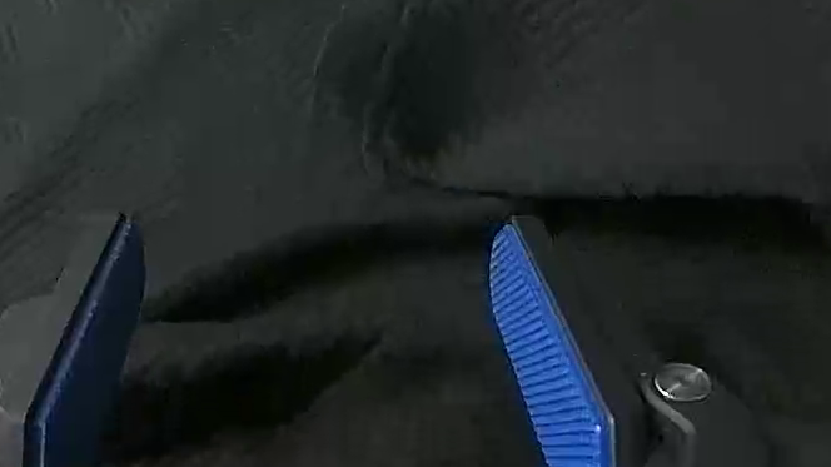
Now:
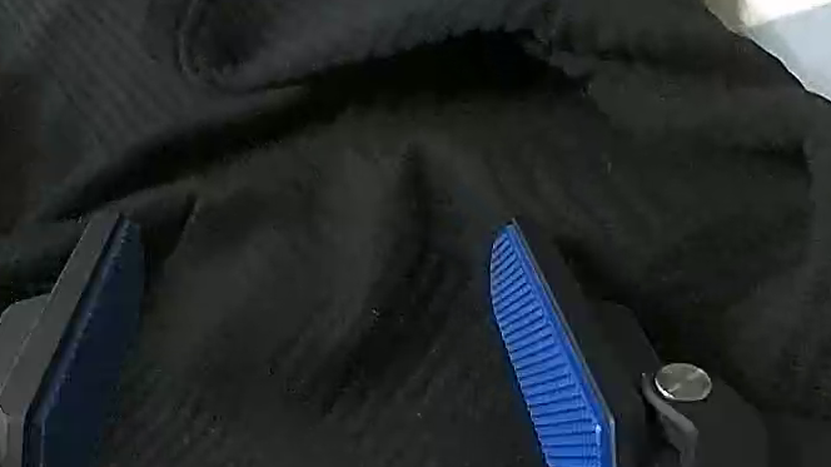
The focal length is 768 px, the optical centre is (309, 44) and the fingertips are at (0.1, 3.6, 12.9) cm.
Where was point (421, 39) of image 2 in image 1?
[686, 185]
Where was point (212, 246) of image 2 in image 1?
[397, 388]
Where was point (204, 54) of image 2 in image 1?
[396, 135]
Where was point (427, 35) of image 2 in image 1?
[694, 183]
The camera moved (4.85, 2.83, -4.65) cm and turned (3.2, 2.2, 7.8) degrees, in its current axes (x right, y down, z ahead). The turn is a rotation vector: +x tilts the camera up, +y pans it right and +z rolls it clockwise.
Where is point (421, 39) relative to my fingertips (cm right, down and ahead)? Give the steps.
In image 1: (686, 185)
Lens distortion: too large to triangulate
Depth ≈ 19.2 cm
Right of the camera = (x - centre x) * depth / focal length = (421 - 309) * 19.2 / 768 = 2.8 cm
Down from the camera = (y - centre y) * depth / focal length = (39 - 44) * 19.2 / 768 = -0.1 cm
Offset = (right, down, depth) - fingertips = (2.8, -0.1, 19.2) - (0.1, 3.6, 12.9) = (2.7, -3.7, 6.3) cm
Between the fingers? no
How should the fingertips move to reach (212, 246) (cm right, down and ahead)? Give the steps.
In image 1: (397, 388)
Lens distortion: large, but it has little effect on this depth
With the camera's turn undone = (397, 388) rotated by (-3.2, -2.2, -7.8) degrees = (419, 425)
Disparity in x = 419 - 212 = 207 px
Pixels from centre = 419 - 309 = 110 px
Depth = (focal length * move right - pixels from centre * move ahead) / disparity = (768 * 4.85 - 110 * (-4.65)) / 207 = (3724.8 - (-511.5)) / 207 = 4236.3 / 207 = 20.5 cm
Right of the camera ≈ -2.7 cm
Down from the camera ≈ 5.5 cm
Offset = (right, down, depth) - fingertips = (-2.7, 5.5, 20.5) - (0.1, 3.6, 12.9) = (-2.8, 1.9, 7.6) cm
Between the fingers? no
